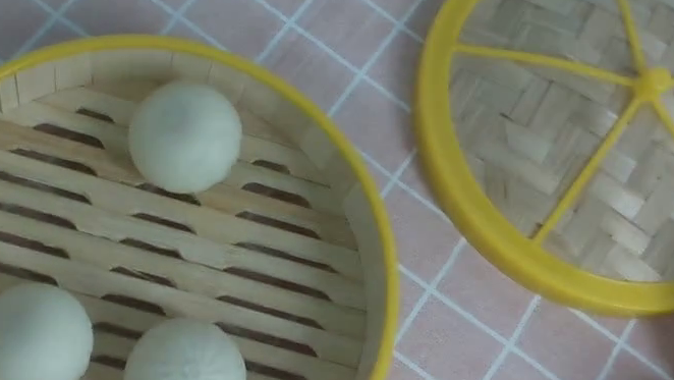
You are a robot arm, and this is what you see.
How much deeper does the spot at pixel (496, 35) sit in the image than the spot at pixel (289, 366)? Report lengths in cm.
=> 9.9 cm
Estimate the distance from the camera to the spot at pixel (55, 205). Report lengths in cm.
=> 40.9 cm
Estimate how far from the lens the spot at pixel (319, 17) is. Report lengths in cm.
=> 51.0 cm
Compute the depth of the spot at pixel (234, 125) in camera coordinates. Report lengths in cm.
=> 41.2 cm
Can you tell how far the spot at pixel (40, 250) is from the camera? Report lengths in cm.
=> 40.9 cm
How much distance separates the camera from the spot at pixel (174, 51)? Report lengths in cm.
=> 41.1 cm
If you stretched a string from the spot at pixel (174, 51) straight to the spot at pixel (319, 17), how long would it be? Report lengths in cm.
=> 12.1 cm
